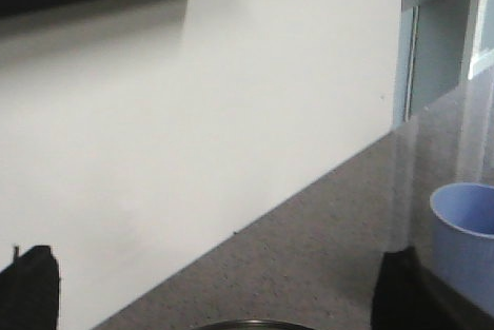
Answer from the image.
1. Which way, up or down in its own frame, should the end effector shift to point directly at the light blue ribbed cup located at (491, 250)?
down
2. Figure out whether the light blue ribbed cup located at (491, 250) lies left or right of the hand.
right
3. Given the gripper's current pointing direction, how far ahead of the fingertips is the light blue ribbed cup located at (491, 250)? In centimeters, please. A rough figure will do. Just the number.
26
